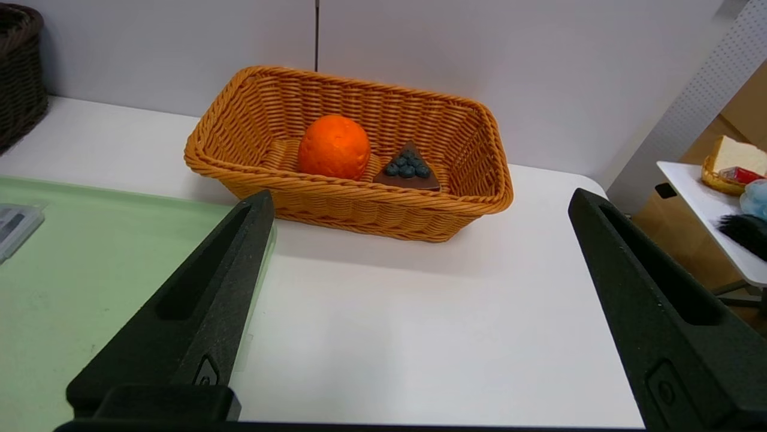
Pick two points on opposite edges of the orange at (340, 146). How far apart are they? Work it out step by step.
Physical size ≈ 7.1 cm
Edge pixels: (301, 141), (370, 150)
Apparent size = √((370 − 301)² + (150 − 141)²) = 70 px
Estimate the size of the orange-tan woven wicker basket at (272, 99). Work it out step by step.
Physical size ≈ 29.6 cm
Edge pixels: (195, 128), (510, 181)
Apparent size = √((510 − 195)² + (181 − 128)²) = 319 px
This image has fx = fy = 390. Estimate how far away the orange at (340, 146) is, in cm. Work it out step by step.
Depth = focal length × physical size / apparent size = 390 × 7.1 / 70 = 39.6 cm
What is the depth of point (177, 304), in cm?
8.4
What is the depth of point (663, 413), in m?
0.081
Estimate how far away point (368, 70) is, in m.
0.463
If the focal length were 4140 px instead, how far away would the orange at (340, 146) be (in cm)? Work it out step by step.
Depth = focal length × physical size / apparent size = 4140 × 7.1 / 70 = 419.9 cm
